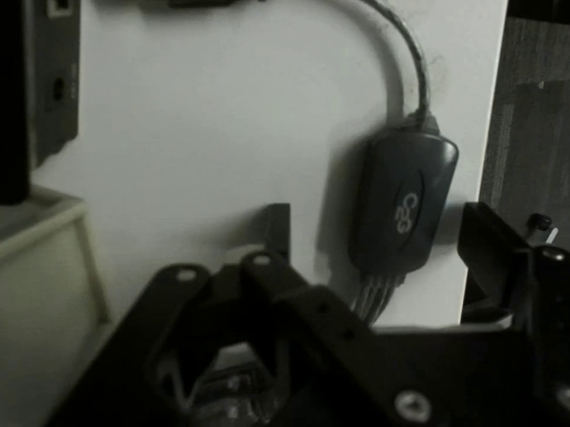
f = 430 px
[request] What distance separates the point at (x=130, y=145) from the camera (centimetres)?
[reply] approx. 14.9 centimetres
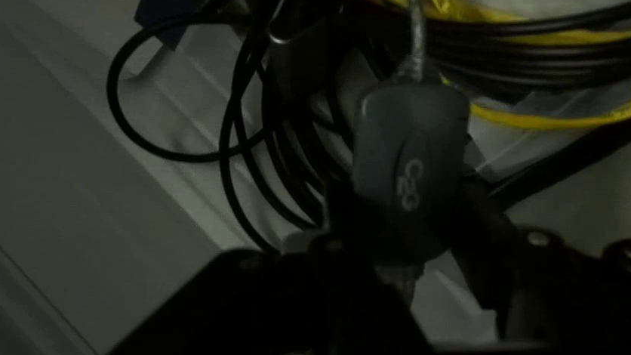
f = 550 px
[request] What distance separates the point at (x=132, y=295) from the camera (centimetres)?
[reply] approx. 38.9 centimetres
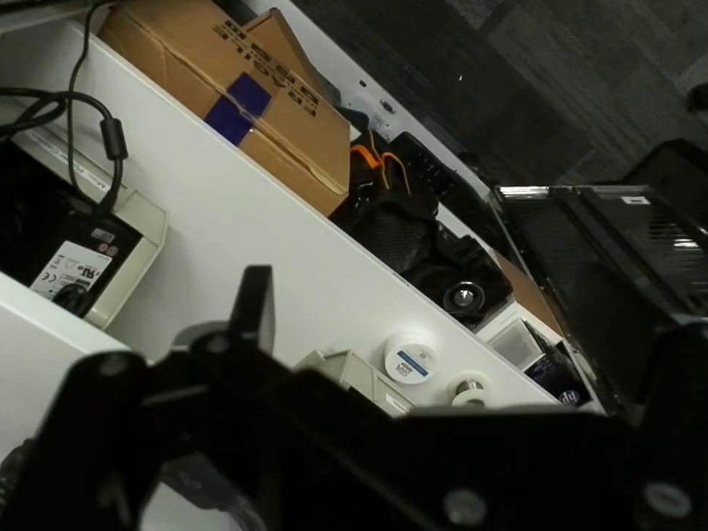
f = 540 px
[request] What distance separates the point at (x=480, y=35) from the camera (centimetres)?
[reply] approx. 162.6 centimetres
